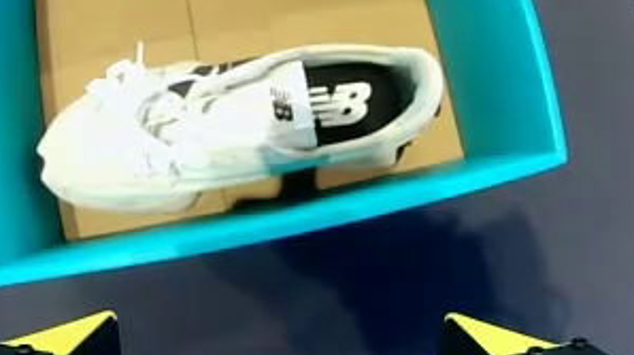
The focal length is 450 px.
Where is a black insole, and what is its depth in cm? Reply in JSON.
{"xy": [354, 94], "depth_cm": 32.0}
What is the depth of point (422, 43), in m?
0.38
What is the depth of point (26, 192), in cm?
29.9
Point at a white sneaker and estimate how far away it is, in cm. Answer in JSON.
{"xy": [156, 137], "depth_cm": 27.6}
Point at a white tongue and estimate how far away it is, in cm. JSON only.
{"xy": [256, 113], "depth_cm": 26.2}
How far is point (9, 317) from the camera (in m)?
0.35
